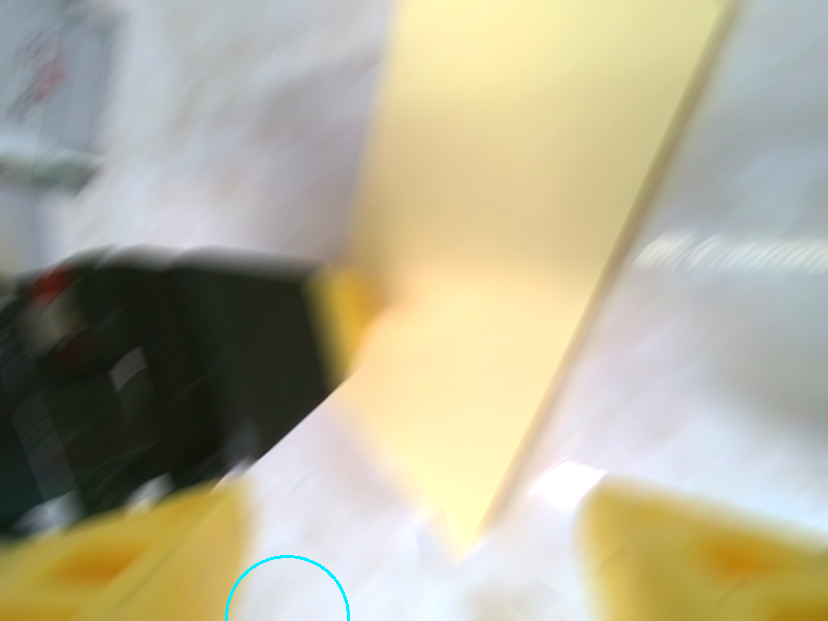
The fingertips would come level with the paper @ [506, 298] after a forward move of 6.5 centimeters.
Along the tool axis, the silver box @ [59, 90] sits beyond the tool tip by 5.2 centimeters.
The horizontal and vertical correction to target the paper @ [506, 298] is 2.6 centimeters to the right and 1.3 centimeters up.
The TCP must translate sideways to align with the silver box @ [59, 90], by 7.8 centimeters to the left.
